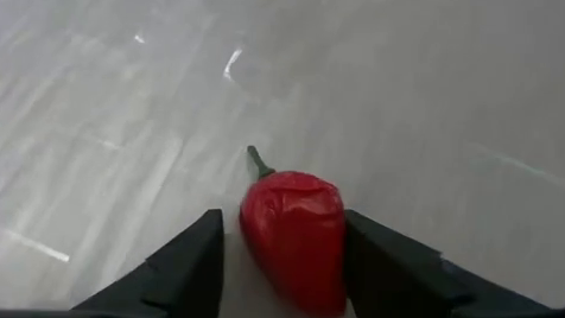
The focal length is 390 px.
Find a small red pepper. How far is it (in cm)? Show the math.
Pixel: (291, 211)
Edges: (245, 233), (344, 232)
Span in pixels = √((344 − 245)² + (233 − 232)²) = 99 px
Physical span ≈ 2.5 cm
Depth = focal length × physical span ÷ span in pixels = 390 × 2.5 ÷ 99 = 9.8 cm
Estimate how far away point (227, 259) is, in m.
0.106
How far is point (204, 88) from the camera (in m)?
0.120
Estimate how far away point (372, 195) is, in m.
0.115
